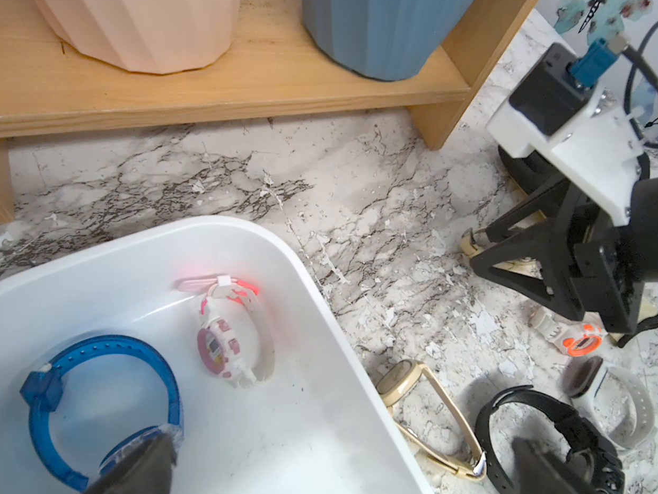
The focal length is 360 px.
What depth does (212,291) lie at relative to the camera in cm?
22.0

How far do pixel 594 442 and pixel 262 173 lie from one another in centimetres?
29.8

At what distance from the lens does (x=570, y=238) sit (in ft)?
0.637

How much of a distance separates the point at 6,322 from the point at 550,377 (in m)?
0.352

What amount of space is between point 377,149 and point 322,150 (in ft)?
0.190

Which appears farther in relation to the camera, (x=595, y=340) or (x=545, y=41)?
(x=545, y=41)

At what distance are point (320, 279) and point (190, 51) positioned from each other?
0.524ft

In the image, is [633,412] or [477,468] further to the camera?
[633,412]

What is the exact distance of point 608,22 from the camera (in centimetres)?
60.6

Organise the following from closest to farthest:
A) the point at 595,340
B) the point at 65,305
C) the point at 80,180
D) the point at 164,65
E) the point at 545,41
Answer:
1. the point at 65,305
2. the point at 164,65
3. the point at 80,180
4. the point at 595,340
5. the point at 545,41

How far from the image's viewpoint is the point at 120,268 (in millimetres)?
185

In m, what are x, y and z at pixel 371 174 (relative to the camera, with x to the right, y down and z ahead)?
(0.040, -0.063, 0.335)

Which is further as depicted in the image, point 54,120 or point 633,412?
point 633,412

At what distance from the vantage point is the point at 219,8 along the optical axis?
0.646ft

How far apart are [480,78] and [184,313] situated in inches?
11.54

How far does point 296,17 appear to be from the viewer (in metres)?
0.283

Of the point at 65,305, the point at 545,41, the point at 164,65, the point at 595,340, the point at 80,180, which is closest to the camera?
the point at 65,305

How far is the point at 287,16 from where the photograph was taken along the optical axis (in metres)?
0.281

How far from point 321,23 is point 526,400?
0.290 metres

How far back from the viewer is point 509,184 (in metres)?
0.384

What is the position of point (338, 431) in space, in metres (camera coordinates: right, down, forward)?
(0.006, 0.105, 0.215)

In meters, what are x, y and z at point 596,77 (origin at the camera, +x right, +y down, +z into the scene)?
(0.125, -0.074, 0.164)

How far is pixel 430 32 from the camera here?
24.3 centimetres
